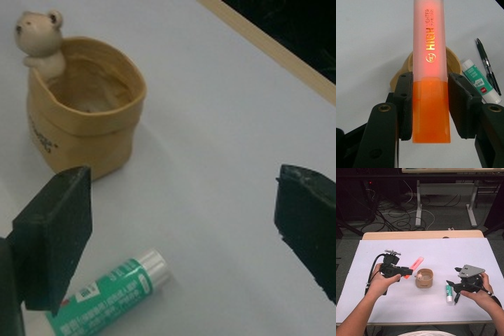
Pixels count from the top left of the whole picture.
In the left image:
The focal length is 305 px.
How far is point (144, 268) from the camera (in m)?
0.179
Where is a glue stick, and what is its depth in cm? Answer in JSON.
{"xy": [105, 294], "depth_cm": 16.4}
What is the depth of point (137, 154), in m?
0.262
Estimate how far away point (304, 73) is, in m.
0.457
